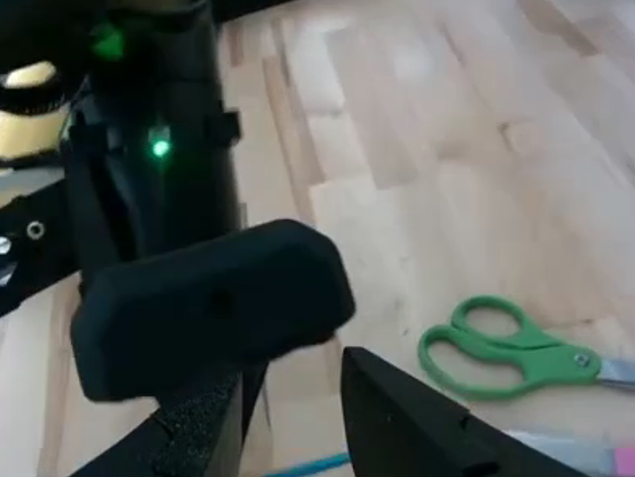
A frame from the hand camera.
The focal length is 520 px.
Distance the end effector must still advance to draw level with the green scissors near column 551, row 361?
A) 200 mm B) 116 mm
B) 116 mm
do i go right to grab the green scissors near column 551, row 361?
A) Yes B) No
A) Yes
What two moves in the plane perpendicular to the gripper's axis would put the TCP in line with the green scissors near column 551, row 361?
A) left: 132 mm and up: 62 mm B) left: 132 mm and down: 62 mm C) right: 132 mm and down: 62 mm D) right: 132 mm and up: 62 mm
C) right: 132 mm and down: 62 mm
